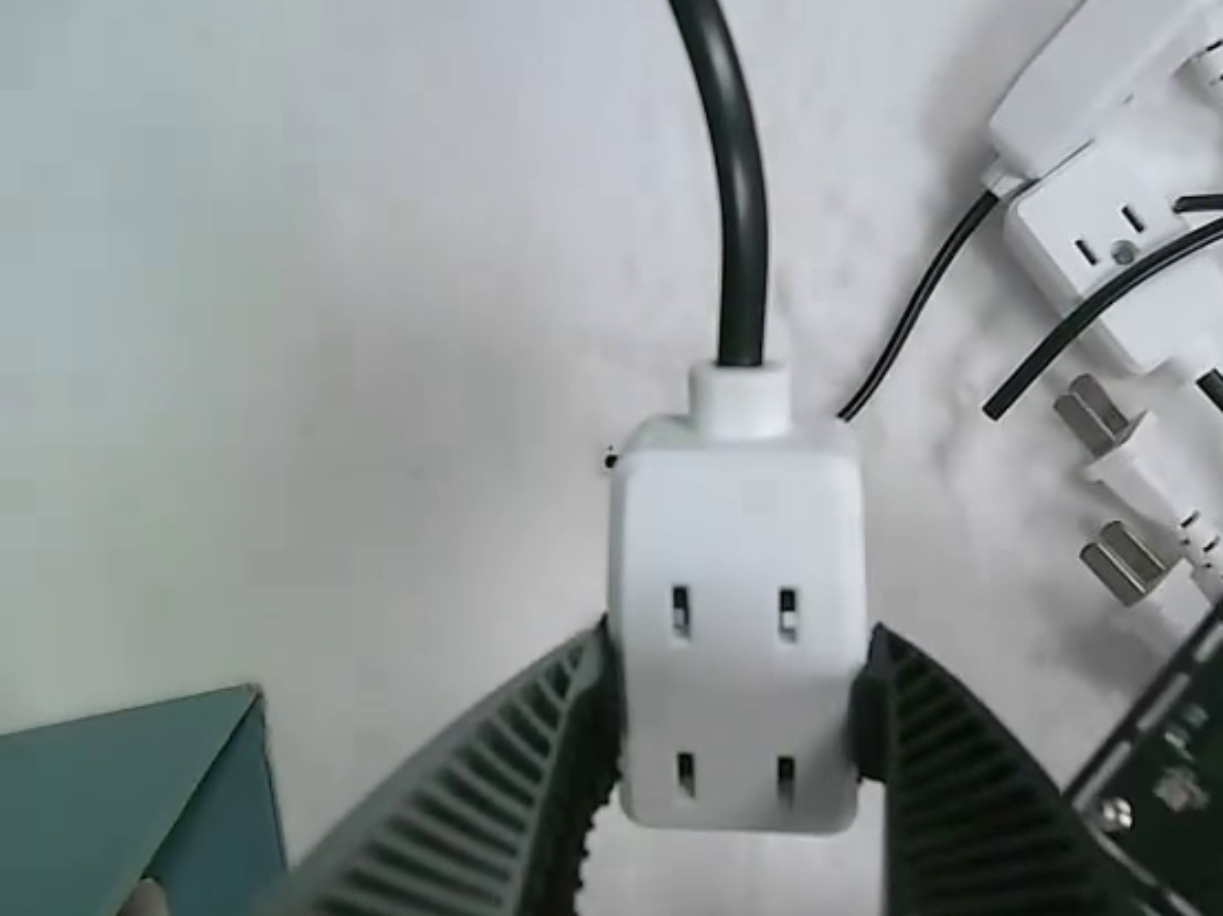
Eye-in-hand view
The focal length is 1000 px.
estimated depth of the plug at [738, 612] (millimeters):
116
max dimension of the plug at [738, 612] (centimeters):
5
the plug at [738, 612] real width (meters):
0.03
